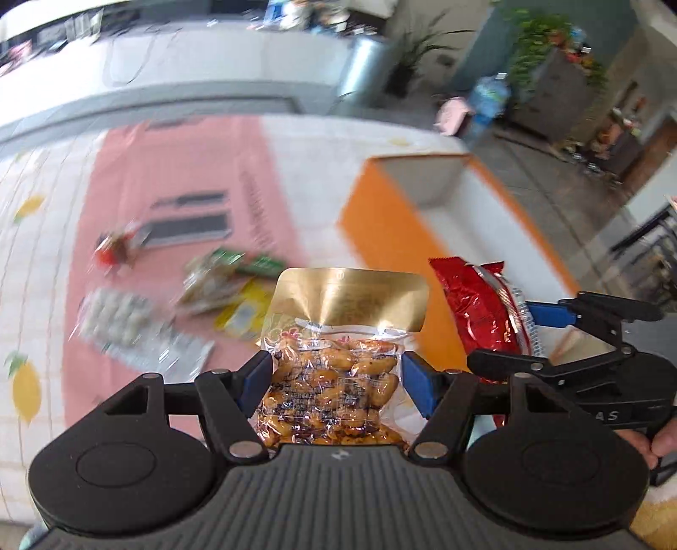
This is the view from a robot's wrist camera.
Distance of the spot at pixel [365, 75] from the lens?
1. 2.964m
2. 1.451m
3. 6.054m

2

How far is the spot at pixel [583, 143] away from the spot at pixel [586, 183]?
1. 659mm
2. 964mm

2

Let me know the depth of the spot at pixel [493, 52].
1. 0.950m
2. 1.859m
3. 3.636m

2

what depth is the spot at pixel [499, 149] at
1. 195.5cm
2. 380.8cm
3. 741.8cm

1

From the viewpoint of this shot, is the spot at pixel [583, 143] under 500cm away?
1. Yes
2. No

1

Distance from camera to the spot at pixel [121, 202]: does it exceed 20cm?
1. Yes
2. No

1

